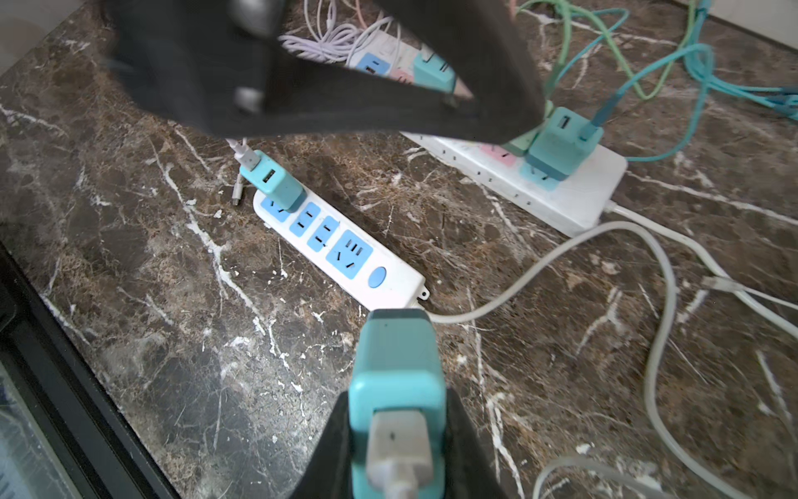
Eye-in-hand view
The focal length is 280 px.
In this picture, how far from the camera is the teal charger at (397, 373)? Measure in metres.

0.072 m.

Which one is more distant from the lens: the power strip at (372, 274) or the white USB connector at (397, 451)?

The power strip.

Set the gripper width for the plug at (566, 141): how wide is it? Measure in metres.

0.039 m.

